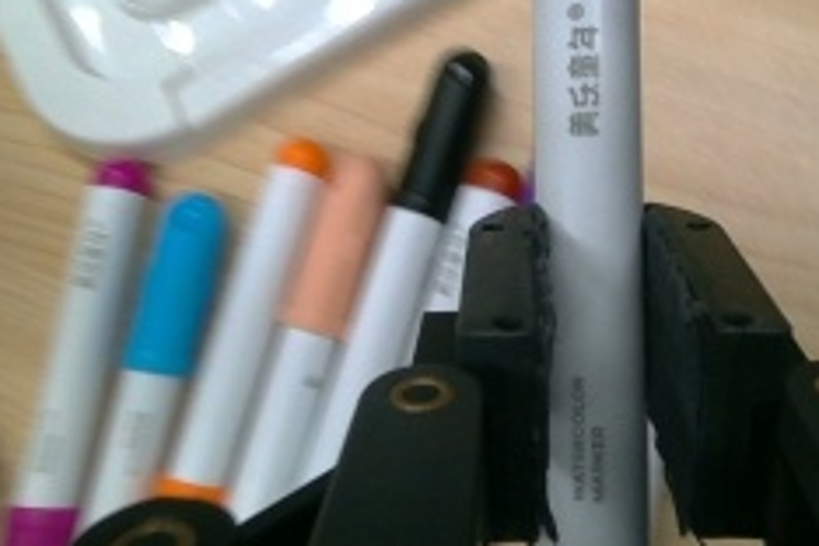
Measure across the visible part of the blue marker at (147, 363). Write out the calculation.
True size ≈ 1.6 cm
Edges: (123, 357), (187, 374)
Apparent size = √((187 - 123)² + (374 - 357)²) = 66 px
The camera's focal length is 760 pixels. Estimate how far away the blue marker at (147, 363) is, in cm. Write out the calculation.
Distance = focal length · true size / apparent size = 760 · 1.6 / 66 = 18.4 cm
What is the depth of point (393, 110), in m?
0.216
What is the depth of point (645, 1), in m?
0.216
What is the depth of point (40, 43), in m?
0.220
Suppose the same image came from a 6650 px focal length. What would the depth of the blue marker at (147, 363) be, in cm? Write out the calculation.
Distance = focal length · true size / apparent size = 6650 · 1.6 / 66 = 161.2 cm
